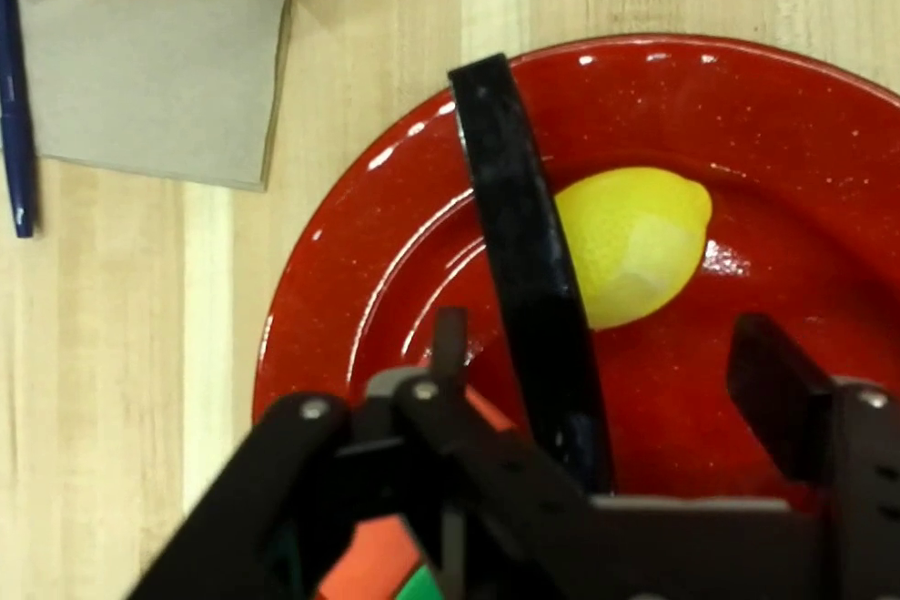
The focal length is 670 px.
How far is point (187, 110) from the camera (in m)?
0.29
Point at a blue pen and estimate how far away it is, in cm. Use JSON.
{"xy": [11, 99], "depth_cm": 32.4}
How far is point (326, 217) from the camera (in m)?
0.23
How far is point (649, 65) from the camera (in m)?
0.20
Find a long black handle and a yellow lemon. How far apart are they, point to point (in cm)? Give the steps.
Long black handle: pixel (528, 254), depth ≈ 15.7 cm
Yellow lemon: pixel (642, 245), depth ≈ 18.7 cm
Difference across the image ≈ 3.4 cm
Depth difference = 18.7 - 15.7 = 3.0 cm
Distance = √(difference across the image² + depth difference²) = √(3.4² + 3.0²) = 4.5 cm
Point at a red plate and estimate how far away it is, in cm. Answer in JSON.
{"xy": [820, 127], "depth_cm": 18.6}
